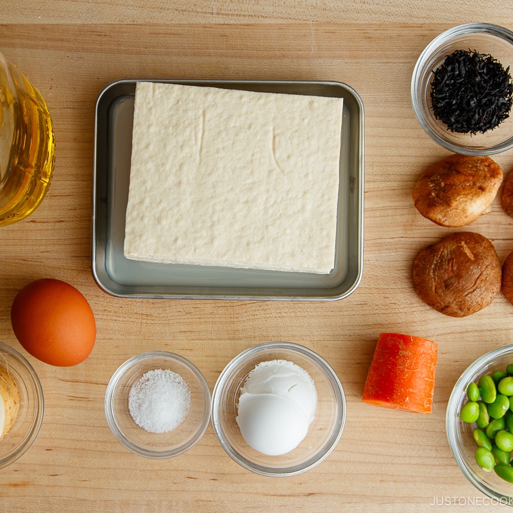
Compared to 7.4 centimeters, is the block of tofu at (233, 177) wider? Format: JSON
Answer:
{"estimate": true}
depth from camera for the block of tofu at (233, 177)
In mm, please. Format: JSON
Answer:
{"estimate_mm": 406}
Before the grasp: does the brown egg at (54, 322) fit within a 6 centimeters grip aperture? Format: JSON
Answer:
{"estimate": true}
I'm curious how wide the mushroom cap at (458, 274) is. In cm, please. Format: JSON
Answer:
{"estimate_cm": 5.6}
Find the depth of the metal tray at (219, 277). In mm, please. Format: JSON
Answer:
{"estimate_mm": 432}
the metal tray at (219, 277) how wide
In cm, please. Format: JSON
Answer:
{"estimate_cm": 17.0}
